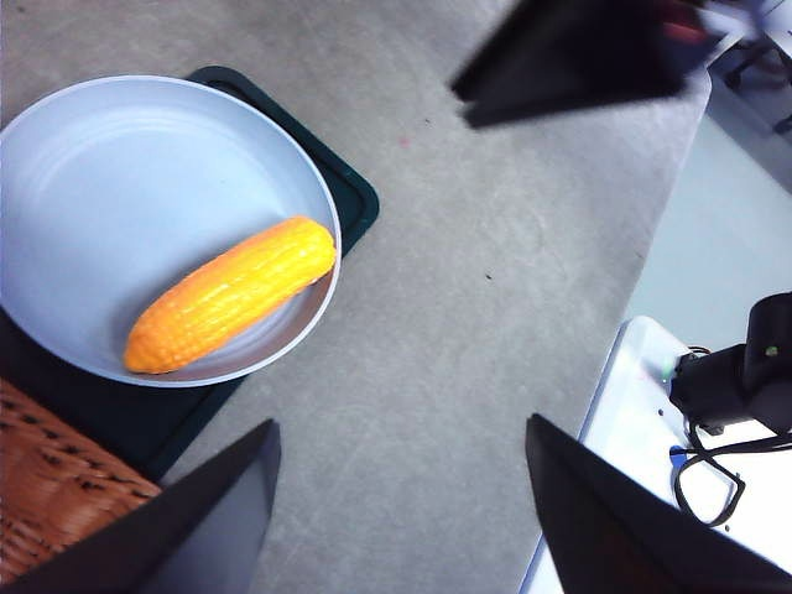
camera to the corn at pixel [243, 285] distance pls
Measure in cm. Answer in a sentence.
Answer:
The corn at pixel [243, 285] is at a depth of 32.6 cm.
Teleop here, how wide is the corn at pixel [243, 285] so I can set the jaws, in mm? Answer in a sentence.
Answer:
To grasp the corn at pixel [243, 285], the gripper must open about 43 mm.
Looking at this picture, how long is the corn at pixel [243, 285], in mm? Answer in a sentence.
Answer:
The longest side of the corn at pixel [243, 285] is approximately 140 mm.
